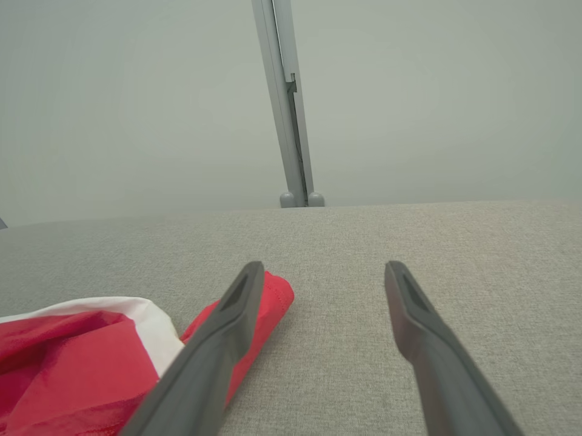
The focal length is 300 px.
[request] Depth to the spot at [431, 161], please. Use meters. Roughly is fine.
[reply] 0.64
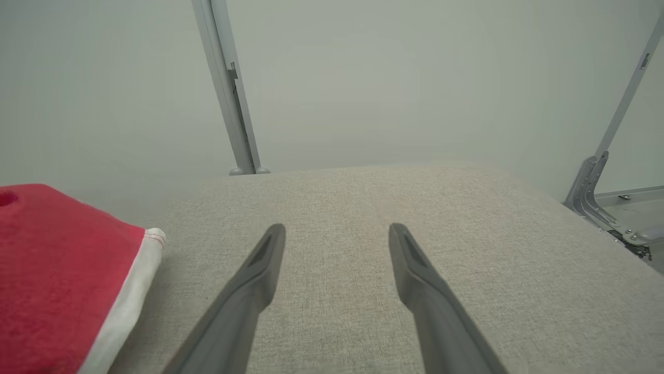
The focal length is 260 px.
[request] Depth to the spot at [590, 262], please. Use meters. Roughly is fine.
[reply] 0.22
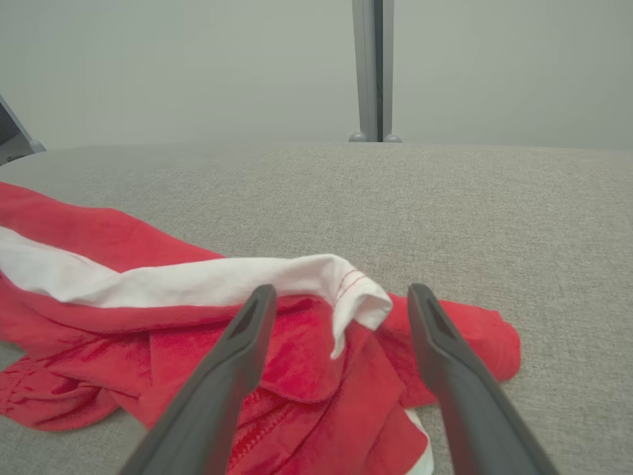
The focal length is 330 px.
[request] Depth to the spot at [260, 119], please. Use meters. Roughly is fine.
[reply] 0.76
